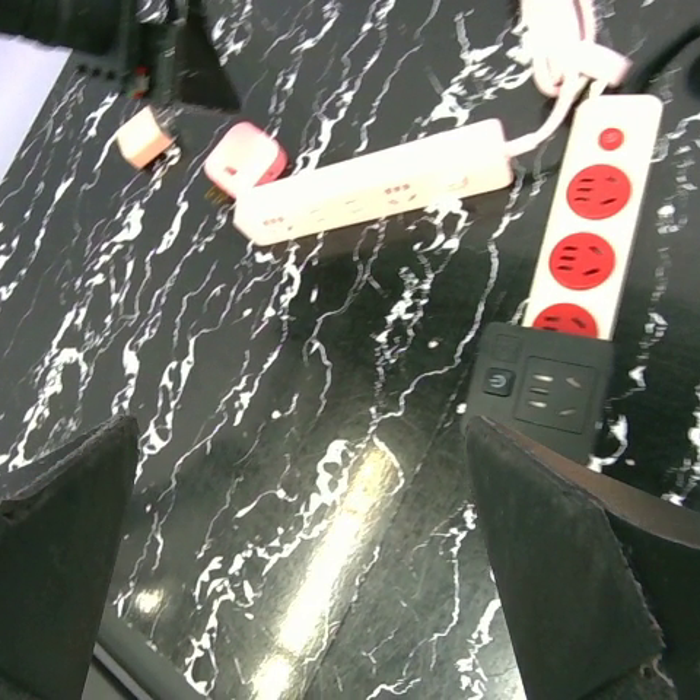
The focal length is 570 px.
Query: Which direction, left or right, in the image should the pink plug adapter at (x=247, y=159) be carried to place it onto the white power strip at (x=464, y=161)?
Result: right
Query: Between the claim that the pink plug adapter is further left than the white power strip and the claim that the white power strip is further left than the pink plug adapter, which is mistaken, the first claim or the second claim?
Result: the second claim
